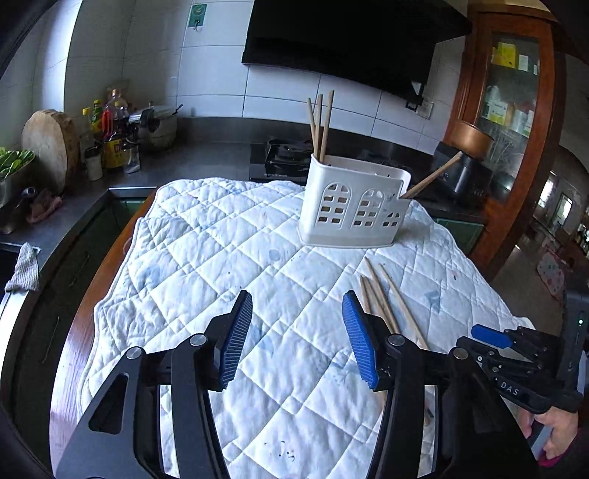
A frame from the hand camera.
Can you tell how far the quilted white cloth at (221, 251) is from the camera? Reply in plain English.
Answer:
About 0.340 meters from the camera.
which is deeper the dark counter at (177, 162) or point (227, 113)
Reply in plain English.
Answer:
Farther: point (227, 113)
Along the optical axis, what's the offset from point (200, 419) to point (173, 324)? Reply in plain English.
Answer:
Depth difference is 0.184 meters.
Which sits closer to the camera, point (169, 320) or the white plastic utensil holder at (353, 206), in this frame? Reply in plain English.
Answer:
Pretty sure it's point (169, 320).
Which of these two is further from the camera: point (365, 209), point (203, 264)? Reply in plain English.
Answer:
Point (365, 209) is more distant.
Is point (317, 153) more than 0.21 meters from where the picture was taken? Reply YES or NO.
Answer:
YES
